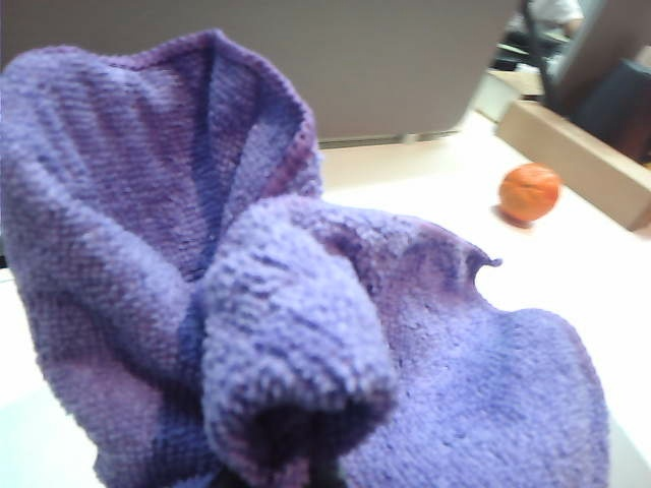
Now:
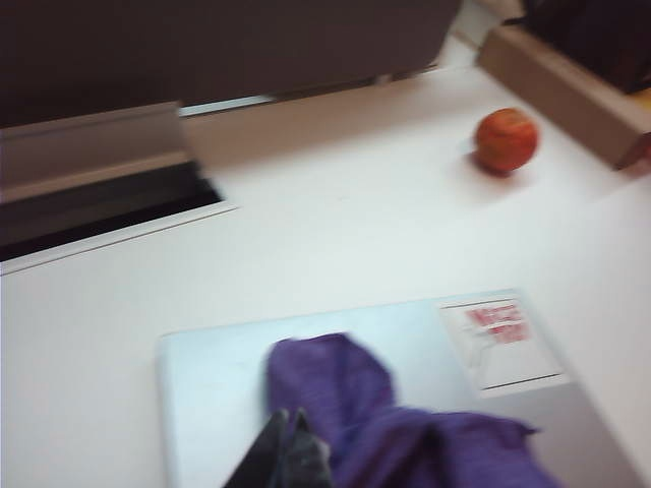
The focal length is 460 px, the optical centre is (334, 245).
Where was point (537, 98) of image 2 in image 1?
[554, 164]
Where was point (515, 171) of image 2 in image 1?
[537, 222]
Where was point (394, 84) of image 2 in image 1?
[419, 144]
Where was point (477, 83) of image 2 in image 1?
[496, 149]
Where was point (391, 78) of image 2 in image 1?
[417, 138]
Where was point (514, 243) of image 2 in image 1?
[542, 284]
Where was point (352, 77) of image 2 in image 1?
[384, 131]
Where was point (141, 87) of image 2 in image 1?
hidden
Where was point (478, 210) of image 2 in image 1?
[506, 253]
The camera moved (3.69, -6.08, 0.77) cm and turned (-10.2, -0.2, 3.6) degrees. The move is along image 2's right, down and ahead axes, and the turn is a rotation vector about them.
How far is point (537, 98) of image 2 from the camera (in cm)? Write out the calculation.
Same point in image 1: (554, 164)
Lens distortion: small
Corrected for the turn = (554, 164) rotated by (10.2, 0.2, -3.6) degrees = (559, 61)
Parallax in y = 61 - 98 = -37 px
Pixels from centre = 61 - 245 = -184 px
Depth = (focal length × move down - pixels from centre × move ahead) / parallax = (460 × (-6.08) - (-184) × 0.77) / (-37) = (-2796.8 - (-141.68)) / (-37) = -2655.12 / (-37) = 71.8 cm
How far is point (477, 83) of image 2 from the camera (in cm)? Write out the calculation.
Same point in image 1: (496, 149)
Lens distortion: small
Corrected for the turn = (496, 149) rotated by (10.2, 0.2, -3.6) degrees = (498, 48)
Parallax in y = 48 - 83 = -35 px
Pixels from centre = 48 - 245 = -197 px
Depth = (focal length × move down - pixels from centre × move ahead) / parallax = (460 × (-6.08) - (-197) × 0.77) / (-35) = (-2796.8 - (-151.69)) / (-35) = -2645.11 / (-35) = 75.6 cm
